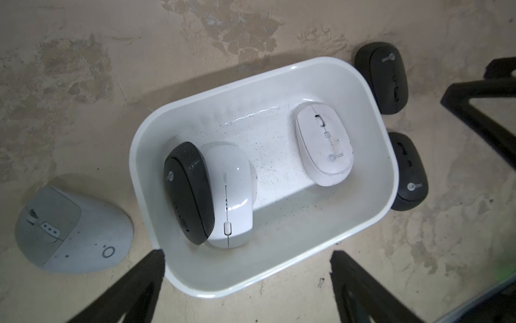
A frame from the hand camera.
L/R offset from the gripper to the black mouse at (x=379, y=62) (inches) = right: 6.8
left-right and up-down from the gripper axis to the glossy white mouse at (x=323, y=139) (inches) = right: 3.5, up: 0.3
left or right from the gripper to the white storage box at (x=305, y=216) = right
the black mouse at (x=379, y=62) vertical displacement from fingertip boresight, wrist camera (inches) = up: 3.3
fingertip plane to the black mouse at (x=379, y=62) (inches) = 8.0
